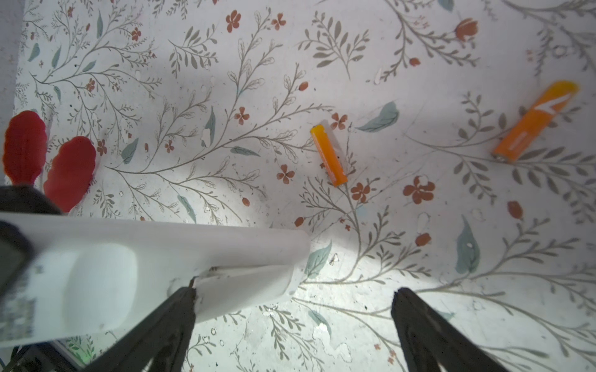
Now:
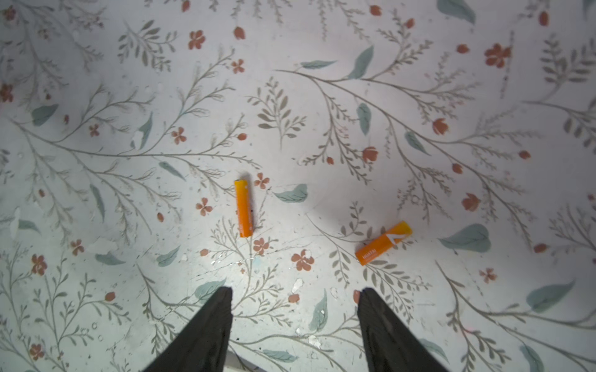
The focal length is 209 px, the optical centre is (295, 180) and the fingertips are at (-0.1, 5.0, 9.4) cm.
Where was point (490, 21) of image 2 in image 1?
out of view
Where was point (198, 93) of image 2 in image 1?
[248, 67]
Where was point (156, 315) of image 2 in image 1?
[269, 304]
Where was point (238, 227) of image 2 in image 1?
[328, 181]
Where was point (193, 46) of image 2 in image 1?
[232, 28]
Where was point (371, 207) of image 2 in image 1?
[493, 90]
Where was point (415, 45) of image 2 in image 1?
out of view
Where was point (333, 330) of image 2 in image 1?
[494, 265]
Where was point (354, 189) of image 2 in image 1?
[459, 79]
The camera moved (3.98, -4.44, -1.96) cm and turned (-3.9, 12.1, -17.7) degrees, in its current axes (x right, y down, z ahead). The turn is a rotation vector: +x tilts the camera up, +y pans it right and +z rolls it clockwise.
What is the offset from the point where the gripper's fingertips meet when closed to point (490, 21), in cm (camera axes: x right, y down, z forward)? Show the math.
Match in image 1: out of view, so can't triangulate
Estimated depth ≈ 15.1 cm
Right of the camera ≈ 14.1 cm
Down from the camera ≈ -10.8 cm
From the fingertips = (right, down, depth) - fingertips = (14.1, -10.8, 15.1) - (-0.1, 5.0, 9.4) = (14.2, -15.8, 5.7) cm
Between the fingers? no
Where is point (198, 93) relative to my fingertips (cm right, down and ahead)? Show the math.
Match in image 1: (248, 67)
Lens distortion: small
Corrected for the turn = (248, 67) rotated by (3.9, -12.1, 17.7) degrees = (240, 24)
Disparity in y = 24 - 93 = -69 px
Pixels from centre = 24 - 180 = -156 px
Depth = (focal length · move down - pixels from centre · move ahead) / disparity = (209 · (-4.44) - (-156) · (-1.96)) / (-69) = (-927.96 - 305.76) / (-69) = -1233.72 / (-69) = 17.9 cm
Right of the camera ≈ -8.3 cm
Down from the camera ≈ -6.9 cm
From the fingertips = (right, down, depth) - fingertips = (-8.3, -6.9, 17.9) - (-0.1, 5.0, 9.4) = (-8.2, -11.9, 8.5) cm
Between the fingers? no
